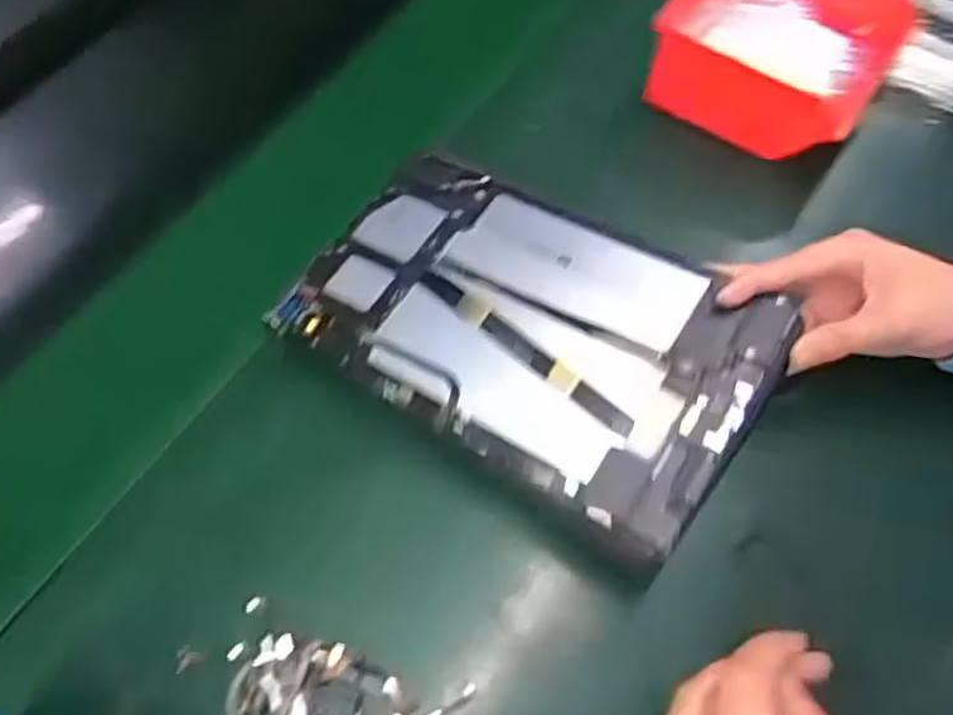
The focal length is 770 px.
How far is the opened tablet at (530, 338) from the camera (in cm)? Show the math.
Edges: (367, 206), (737, 451)
Physical size ≈ 23.9 cm
Size in pixels = √((737 − 367)² + (451 − 206)²) = 444 px
Depth = focal length × physical size / size in pixels = 770 × 23.9 / 444 = 41.4 cm
